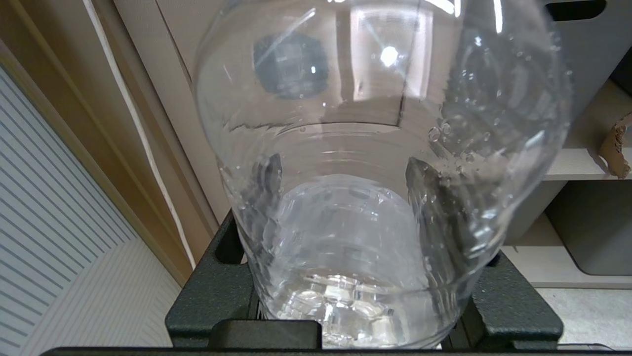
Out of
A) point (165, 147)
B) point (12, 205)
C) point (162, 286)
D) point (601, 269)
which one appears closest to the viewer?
point (12, 205)

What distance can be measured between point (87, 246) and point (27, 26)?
10.85 inches

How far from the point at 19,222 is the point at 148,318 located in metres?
0.310

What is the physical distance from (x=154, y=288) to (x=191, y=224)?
139 millimetres

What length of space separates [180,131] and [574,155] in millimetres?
691

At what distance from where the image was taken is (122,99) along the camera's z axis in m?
0.401

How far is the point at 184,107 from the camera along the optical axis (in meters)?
0.458

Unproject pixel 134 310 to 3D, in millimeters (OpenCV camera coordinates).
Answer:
(-311, 216, 542)

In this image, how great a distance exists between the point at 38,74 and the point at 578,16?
2.138ft

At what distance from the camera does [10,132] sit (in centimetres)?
33.7

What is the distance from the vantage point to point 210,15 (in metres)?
0.363

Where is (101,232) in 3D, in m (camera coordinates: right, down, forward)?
(-0.316, 0.073, 0.468)

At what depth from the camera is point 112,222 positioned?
48.7 cm

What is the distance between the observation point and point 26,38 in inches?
13.06

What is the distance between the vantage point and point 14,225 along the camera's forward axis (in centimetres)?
34.5

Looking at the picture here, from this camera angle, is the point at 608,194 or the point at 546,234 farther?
the point at 546,234

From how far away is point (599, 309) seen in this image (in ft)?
2.667

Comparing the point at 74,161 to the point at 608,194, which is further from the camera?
the point at 608,194

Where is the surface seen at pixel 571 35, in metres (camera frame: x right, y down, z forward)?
(0.335, -0.194, 0.419)

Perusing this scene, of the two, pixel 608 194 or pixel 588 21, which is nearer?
pixel 588 21

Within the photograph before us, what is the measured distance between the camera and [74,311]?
0.423 metres

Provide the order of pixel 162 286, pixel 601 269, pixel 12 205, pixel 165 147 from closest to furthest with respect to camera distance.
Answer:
pixel 12 205, pixel 165 147, pixel 162 286, pixel 601 269

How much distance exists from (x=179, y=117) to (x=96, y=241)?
0.214 meters
